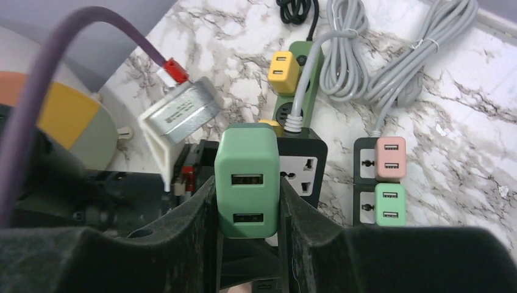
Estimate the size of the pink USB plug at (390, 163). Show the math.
True size ≈ 4.3 cm
Edges: (390, 137), (390, 181)
Apparent size = 181 − 137 = 44 px
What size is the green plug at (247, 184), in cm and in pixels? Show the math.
True size ≈ 5.2 cm
Edges: (247, 123), (247, 237)
Apparent size = 237 − 123 = 114 px
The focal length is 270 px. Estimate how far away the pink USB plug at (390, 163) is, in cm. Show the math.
Depth = focal length × true size ÷ apparent size = 270 × 4.3 ÷ 44 = 26.4 cm
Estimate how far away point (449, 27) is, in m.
0.31
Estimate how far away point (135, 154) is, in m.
0.46
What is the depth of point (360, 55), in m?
0.37
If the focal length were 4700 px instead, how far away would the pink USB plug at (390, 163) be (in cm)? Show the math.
Depth = focal length × true size ÷ apparent size = 4700 × 4.3 ÷ 44 = 459.3 cm
